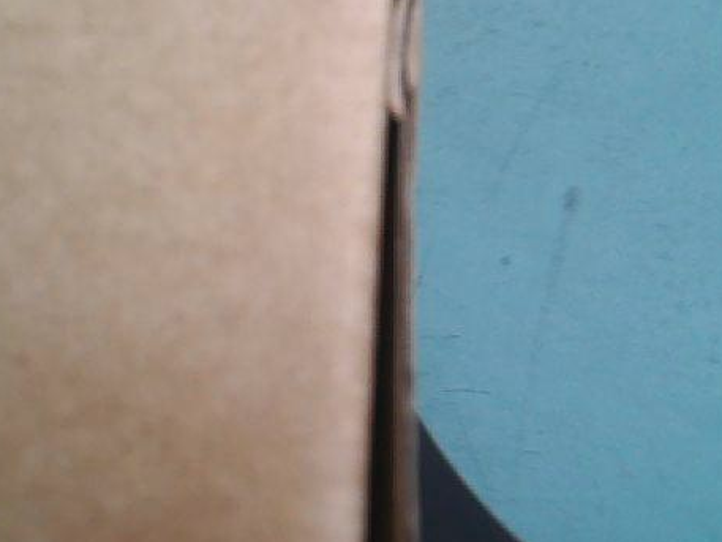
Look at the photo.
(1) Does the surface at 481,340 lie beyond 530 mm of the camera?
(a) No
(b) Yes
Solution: (a) No
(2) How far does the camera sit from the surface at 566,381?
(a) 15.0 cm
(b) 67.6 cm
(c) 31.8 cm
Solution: (c) 31.8 cm
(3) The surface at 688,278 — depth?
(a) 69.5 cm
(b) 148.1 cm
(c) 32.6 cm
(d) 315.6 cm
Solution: (c) 32.6 cm
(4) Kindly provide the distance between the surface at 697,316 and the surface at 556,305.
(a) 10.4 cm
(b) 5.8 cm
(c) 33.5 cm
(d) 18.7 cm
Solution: (b) 5.8 cm
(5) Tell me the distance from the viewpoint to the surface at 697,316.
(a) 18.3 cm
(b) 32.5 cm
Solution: (b) 32.5 cm
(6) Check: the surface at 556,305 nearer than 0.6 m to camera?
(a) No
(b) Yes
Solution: (b) Yes
